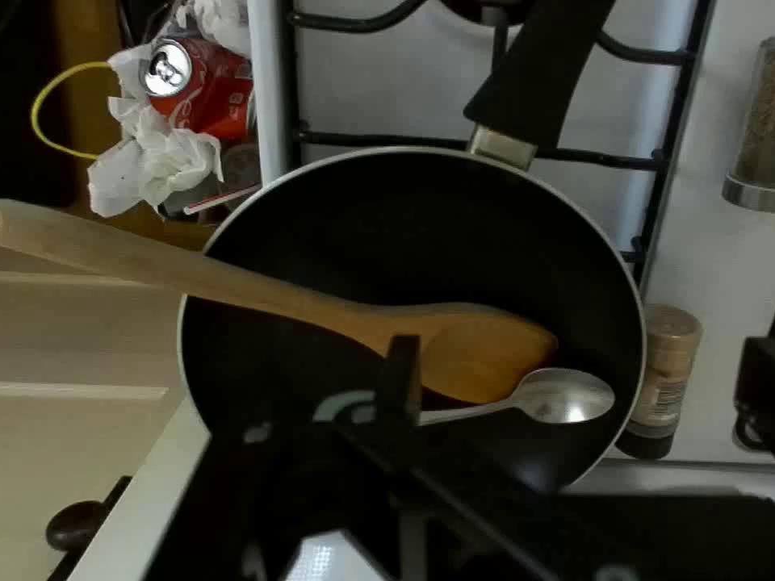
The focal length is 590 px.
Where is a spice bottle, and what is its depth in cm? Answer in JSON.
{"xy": [674, 328], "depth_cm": 38.8}
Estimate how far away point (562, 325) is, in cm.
37.5
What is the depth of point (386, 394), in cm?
12.6
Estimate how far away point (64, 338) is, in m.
1.014
